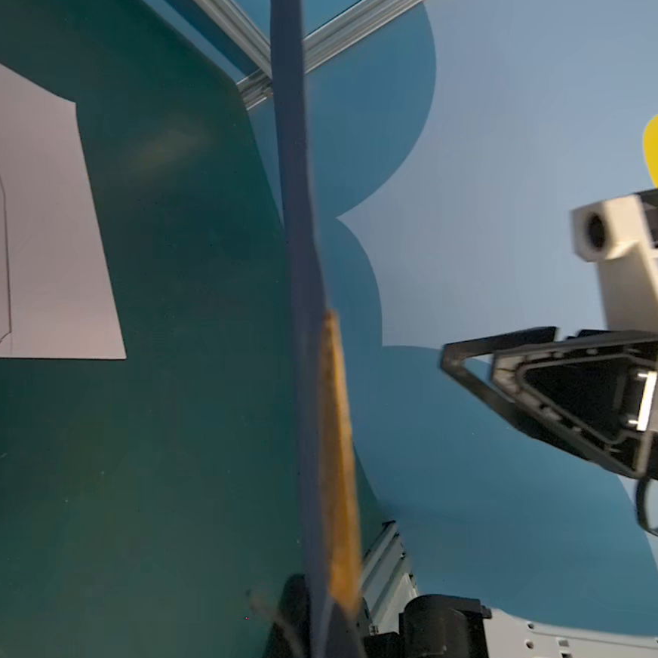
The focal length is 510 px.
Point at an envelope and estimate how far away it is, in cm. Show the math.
Position in the image: (27, 204)
Endpoints: (7, 67), (55, 358)
Apparent size = sqrt((55 - 7)**2 + (358 - 67)**2) = 295 px
Actual size ~ 20.7 cm
Depth = focal length * actual size / apparent size = 510 * 20.7 / 295 = 35.8 cm
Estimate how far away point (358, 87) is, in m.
0.791
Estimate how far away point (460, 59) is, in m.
0.736
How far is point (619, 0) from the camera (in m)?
0.663
